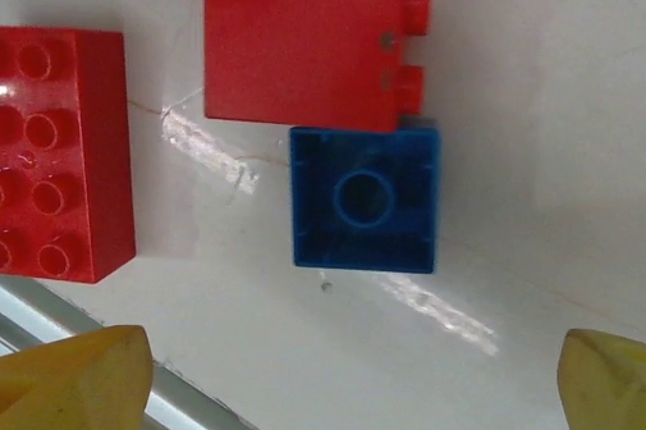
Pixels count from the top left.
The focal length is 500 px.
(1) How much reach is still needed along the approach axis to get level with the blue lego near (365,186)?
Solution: About 3.0cm
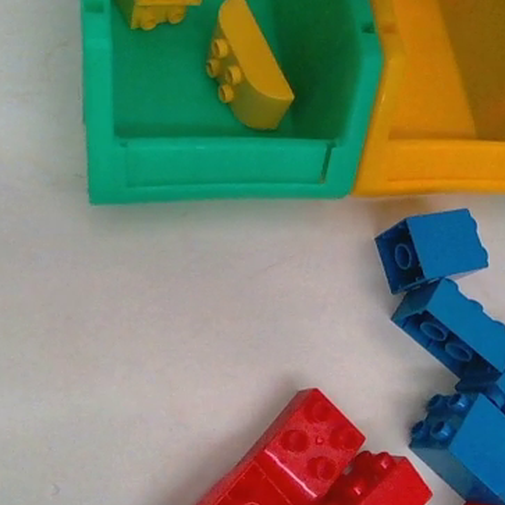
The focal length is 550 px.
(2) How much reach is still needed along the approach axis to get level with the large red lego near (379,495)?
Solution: About 8.2cm
